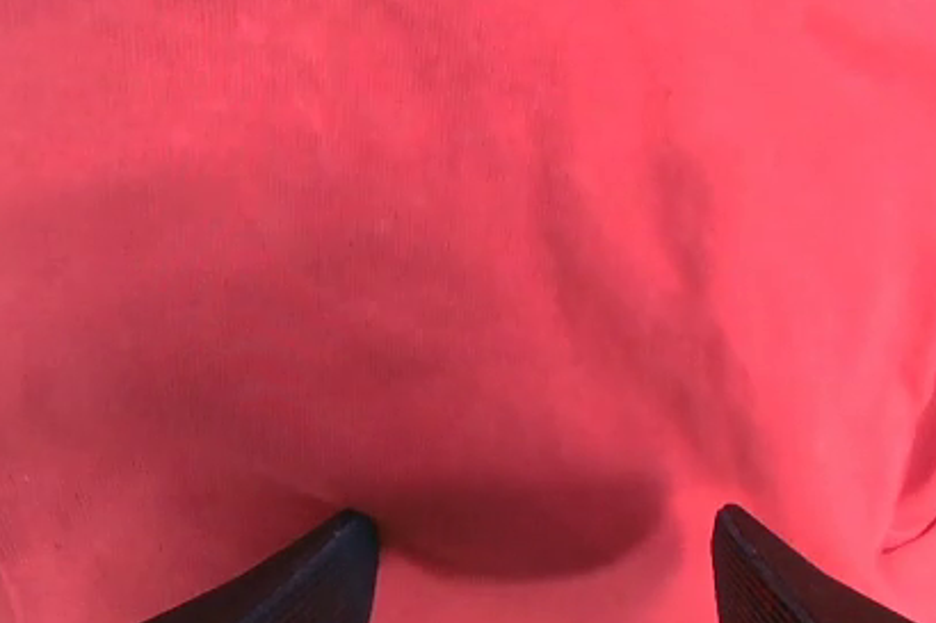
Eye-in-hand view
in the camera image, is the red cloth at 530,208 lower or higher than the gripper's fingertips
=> higher
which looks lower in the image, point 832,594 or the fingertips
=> point 832,594
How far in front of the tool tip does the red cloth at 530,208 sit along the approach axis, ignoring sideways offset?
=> 1.2 inches
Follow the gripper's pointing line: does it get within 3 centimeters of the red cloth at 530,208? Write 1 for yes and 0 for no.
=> 0
